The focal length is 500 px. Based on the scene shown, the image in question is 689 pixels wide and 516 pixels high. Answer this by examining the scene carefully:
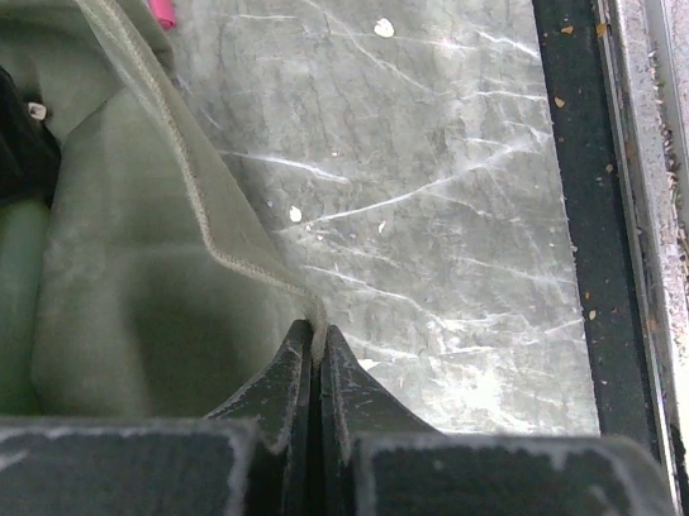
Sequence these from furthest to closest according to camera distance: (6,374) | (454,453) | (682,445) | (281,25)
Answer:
1. (281,25)
2. (682,445)
3. (6,374)
4. (454,453)

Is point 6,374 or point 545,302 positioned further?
point 545,302

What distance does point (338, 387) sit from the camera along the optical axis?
0.306 feet

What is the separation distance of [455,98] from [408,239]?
0.075 m

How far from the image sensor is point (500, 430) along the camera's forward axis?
246 millimetres

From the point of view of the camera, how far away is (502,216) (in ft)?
0.817

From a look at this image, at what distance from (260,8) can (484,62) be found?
0.405ft

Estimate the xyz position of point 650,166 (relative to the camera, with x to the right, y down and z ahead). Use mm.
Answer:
(145, -43, 241)

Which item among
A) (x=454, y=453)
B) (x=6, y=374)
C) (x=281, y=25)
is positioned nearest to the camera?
(x=454, y=453)

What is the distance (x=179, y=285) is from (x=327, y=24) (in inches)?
6.18

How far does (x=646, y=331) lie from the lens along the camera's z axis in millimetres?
250

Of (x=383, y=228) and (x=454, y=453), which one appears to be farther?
(x=383, y=228)

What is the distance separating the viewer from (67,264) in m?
0.221

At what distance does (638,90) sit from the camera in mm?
242

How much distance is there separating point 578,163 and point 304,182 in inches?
5.53

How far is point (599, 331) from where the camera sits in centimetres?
25.4

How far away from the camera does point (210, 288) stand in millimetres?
224

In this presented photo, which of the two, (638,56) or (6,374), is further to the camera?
(638,56)

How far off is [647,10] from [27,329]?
32.5cm

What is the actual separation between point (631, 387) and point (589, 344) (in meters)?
0.029

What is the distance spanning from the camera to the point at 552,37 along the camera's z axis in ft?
0.868

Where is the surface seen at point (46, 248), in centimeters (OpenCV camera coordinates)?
(-13.9, -0.4, 22.4)

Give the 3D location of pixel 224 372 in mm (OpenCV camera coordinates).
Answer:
(-54, 51, 218)
